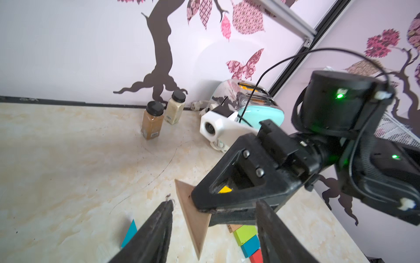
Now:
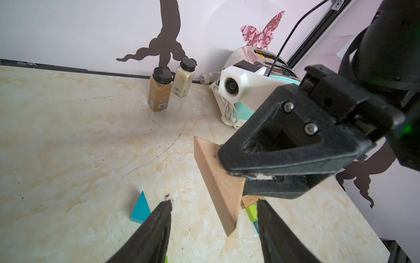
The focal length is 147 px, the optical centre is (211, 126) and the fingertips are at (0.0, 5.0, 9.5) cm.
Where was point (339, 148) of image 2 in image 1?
[275, 189]
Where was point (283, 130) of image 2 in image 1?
[244, 170]
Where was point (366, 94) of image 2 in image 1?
[296, 146]
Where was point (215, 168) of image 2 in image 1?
[188, 206]
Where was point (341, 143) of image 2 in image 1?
[277, 185]
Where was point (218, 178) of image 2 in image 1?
[190, 214]
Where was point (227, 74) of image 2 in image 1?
[206, 119]
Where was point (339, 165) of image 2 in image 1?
[279, 200]
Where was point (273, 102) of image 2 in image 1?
[235, 149]
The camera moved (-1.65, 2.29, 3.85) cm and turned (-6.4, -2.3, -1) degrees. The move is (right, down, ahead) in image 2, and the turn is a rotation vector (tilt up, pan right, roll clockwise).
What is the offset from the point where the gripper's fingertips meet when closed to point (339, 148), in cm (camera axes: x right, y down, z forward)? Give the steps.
In image 1: (275, 189)
Lens distortion: small
Corrected for the turn = (275, 189) rotated by (6.4, 2.3, 1) degrees = (278, 172)
Parallax in x = 278 - 339 = -61 px
Pixels from centre = 278 - 211 = 67 px
Depth = (focal length * move right - pixels from centre * move ahead) / parallax = (147 * (-1.65) - 67 * 3.85) / (-61) = (-242.55 - 257.95) / (-61) = -500.5 / (-61) = 8.2 cm
Right of the camera = (x - centre x) * depth / focal length = (339 - 211) * 8.2 / 147 = 7.1 cm
Down from the camera = (y - centre y) * depth / focal length = (148 - 126) * 8.2 / 147 = 1.2 cm
From the fingertips = (right, down, depth) - fingertips = (7.1, 1.2, 8.2) - (0.0, 5.0, 9.5) = (7.1, -3.8, -1.3) cm
Between the fingers? no
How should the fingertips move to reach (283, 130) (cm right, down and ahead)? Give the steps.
In image 1: (244, 170)
Lens distortion: small
Corrected for the turn = (244, 170) rotated by (6.4, 2.3, 1) degrees = (249, 154)
Parallax in x = 249 - 283 = -34 px
Pixels from centre = 249 - 211 = 38 px
Depth = (focal length * move right - pixels from centre * move ahead) / parallax = (147 * (-1.65) - 38 * 3.85) / (-34) = (-242.55 - 146.3) / (-34) = -388.85 / (-34) = 11.4 cm
Right of the camera = (x - centre x) * depth / focal length = (283 - 211) * 11.4 / 147 = 5.6 cm
Down from the camera = (y - centre y) * depth / focal length = (130 - 126) * 11.4 / 147 = 0.3 cm
From the fingertips = (right, down, depth) - fingertips = (5.6, 0.3, 11.4) - (0.0, 5.0, 9.5) = (5.6, -4.7, 1.9) cm
Between the fingers? no
